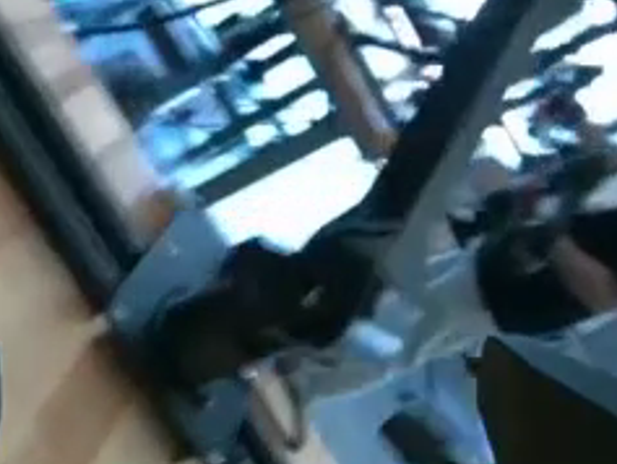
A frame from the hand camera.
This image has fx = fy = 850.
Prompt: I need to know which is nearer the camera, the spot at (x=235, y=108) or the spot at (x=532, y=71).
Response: The closer one is the spot at (x=532, y=71).

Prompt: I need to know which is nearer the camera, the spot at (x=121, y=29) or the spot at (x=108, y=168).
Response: The closer one is the spot at (x=108, y=168).

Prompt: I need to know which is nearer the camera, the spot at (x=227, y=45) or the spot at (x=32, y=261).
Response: The closer one is the spot at (x=32, y=261).

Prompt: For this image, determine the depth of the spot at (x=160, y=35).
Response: Its depth is about 2.67 m.

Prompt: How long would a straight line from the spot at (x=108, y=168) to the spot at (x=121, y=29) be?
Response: They're about 2.15 m apart.

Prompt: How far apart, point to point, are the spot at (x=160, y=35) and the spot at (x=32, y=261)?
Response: Looks like 2.31 m.

